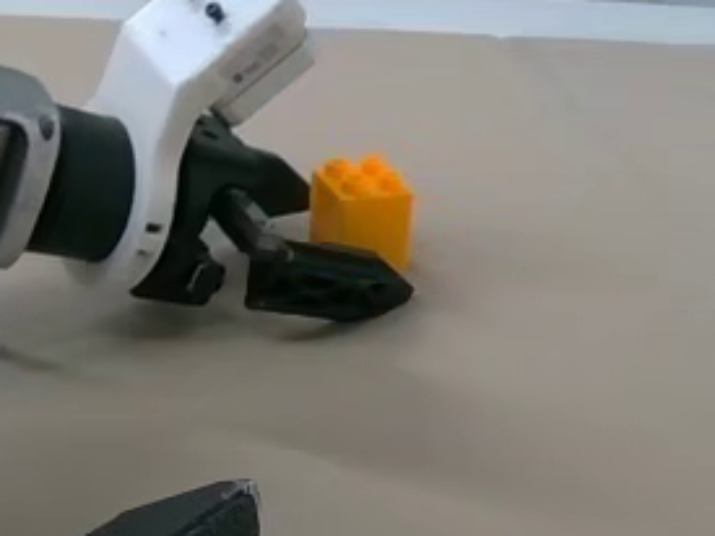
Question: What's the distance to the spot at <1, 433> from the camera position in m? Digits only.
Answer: 0.315

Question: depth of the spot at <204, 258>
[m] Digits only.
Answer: 0.361

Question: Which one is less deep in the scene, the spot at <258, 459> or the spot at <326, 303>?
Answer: spot at <258, 459>

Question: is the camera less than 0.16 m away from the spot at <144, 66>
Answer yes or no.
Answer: no

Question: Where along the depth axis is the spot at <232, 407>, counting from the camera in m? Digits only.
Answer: 0.332

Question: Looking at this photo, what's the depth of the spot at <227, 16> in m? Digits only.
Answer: 0.326

